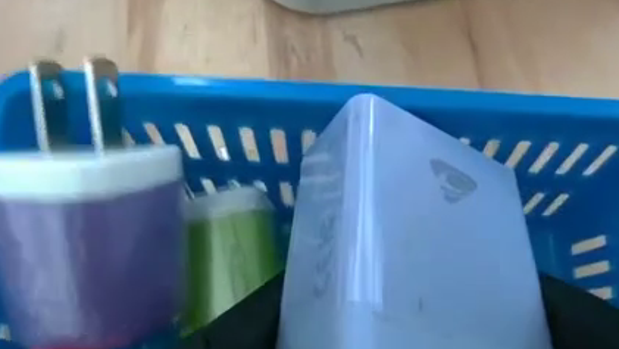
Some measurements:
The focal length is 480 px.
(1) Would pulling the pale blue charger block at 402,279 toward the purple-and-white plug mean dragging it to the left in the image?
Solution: Yes.
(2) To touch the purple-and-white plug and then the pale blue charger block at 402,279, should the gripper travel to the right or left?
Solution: Right.
